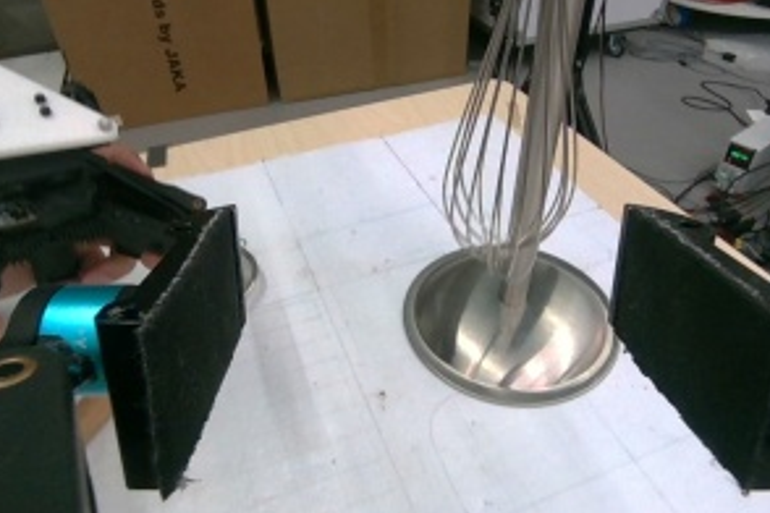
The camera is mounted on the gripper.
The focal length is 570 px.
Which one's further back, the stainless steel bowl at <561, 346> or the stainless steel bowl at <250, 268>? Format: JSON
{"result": "stainless steel bowl at <250, 268>"}
